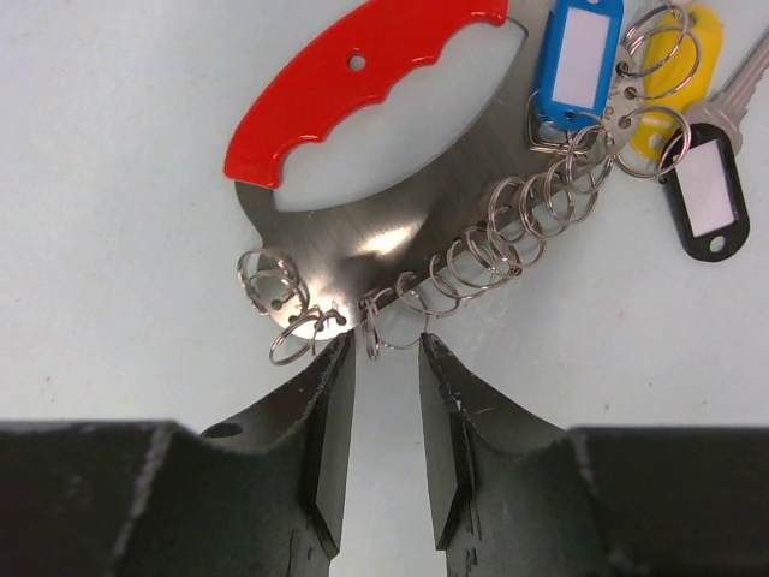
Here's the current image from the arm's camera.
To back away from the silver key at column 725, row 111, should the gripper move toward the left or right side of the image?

left

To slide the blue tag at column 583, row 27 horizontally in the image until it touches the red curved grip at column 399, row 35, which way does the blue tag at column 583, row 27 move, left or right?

left

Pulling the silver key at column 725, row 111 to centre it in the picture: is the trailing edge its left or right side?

right

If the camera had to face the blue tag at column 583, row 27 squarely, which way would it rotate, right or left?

right

